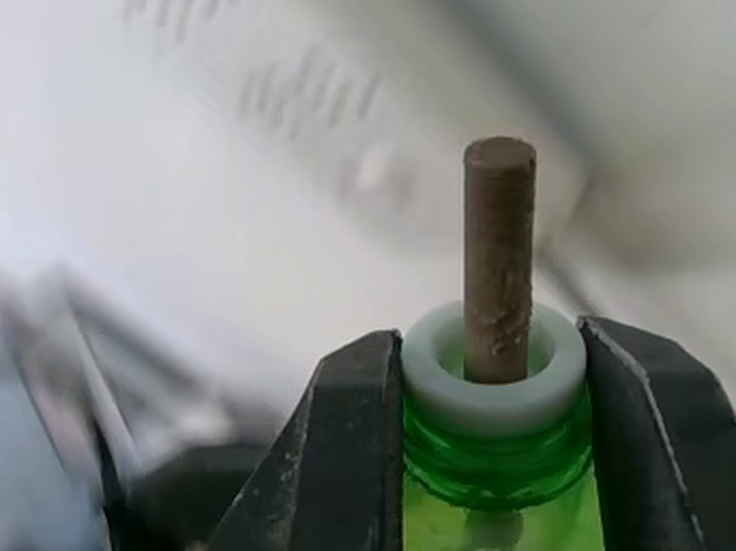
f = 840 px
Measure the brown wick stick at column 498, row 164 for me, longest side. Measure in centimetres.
2.6 centimetres, roughly.
